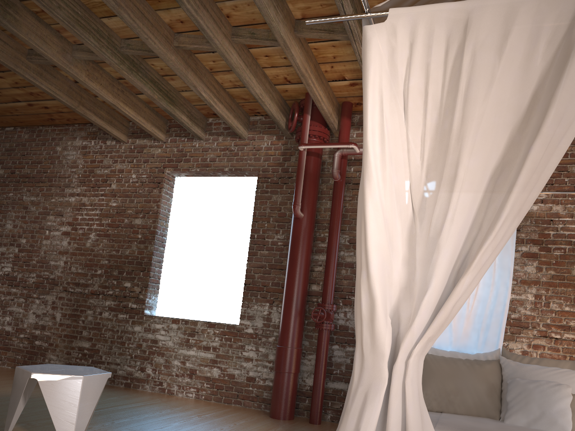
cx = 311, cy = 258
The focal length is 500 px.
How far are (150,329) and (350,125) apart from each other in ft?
10.9

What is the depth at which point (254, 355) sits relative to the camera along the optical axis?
216 inches

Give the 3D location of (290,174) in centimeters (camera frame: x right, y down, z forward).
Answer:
(-26, -96, 569)

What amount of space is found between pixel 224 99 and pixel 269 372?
3019 mm

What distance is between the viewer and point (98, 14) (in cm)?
436

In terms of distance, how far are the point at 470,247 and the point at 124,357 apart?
535cm

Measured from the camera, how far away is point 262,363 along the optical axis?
543cm

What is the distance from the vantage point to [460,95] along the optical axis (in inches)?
62.9

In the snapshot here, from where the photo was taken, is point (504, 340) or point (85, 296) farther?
point (85, 296)

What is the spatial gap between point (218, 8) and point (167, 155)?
2.57 meters

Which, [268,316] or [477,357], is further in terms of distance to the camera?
[268,316]

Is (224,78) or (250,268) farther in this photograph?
(250,268)

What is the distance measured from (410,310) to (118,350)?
5.26 metres

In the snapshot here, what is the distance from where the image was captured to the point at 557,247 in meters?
4.68

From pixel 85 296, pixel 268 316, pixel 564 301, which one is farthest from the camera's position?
pixel 85 296

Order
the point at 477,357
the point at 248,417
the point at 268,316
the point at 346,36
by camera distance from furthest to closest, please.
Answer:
the point at 268,316 > the point at 248,417 > the point at 346,36 > the point at 477,357

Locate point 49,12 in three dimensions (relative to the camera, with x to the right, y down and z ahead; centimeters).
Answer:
(-211, -197, 396)

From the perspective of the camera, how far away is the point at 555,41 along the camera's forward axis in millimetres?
1569

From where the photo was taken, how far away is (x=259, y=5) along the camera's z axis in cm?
359

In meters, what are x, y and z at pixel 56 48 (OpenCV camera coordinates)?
(-2.43, -1.99, 4.69)

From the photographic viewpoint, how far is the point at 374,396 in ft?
5.02

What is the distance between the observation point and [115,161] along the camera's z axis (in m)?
6.53

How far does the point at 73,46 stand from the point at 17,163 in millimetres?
3000
